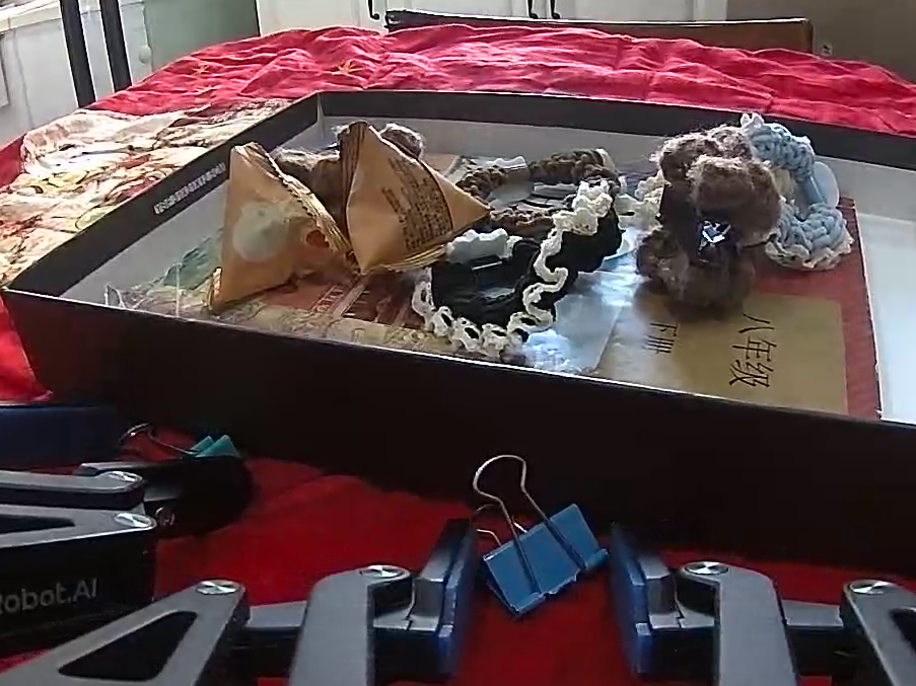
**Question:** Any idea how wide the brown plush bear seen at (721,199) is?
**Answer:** Approximately 3.6 centimeters.

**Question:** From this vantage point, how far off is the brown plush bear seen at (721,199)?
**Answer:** Approximately 21.3 centimeters.

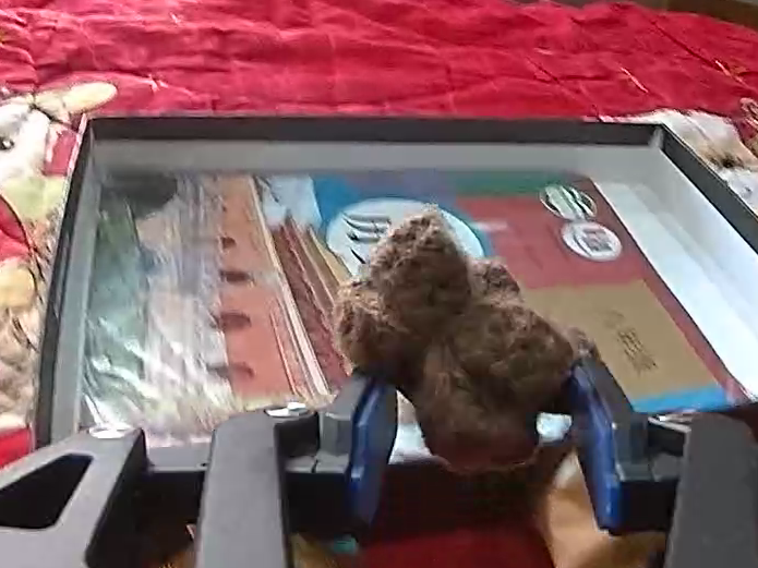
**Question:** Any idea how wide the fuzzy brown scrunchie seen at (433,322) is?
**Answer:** Approximately 2.7 centimeters.

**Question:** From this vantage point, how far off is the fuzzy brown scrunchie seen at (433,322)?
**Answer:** Approximately 13.4 centimeters.

